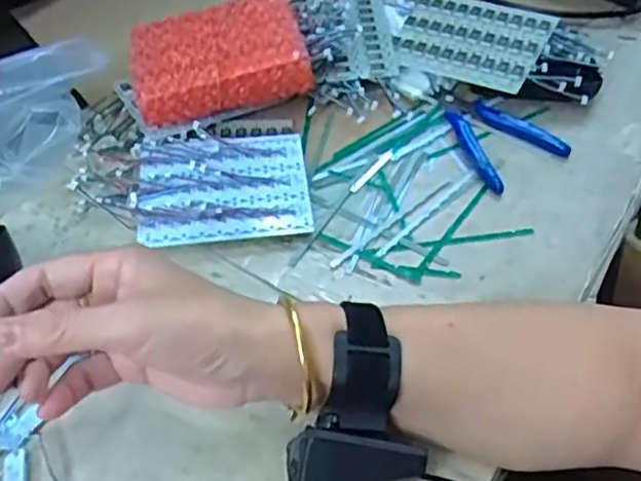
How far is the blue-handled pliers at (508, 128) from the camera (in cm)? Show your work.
Opposite edges: (447, 103), (498, 194)
True size across the line of sight ≈ 8.6 cm
Size in the image = √((498 − 447)² + (194 − 103)²) = 104 px
Focal length ≈ 650 px
Depth = focal length × true size ÷ size in the image = 650 × 8.6 ÷ 104 = 53.8 cm
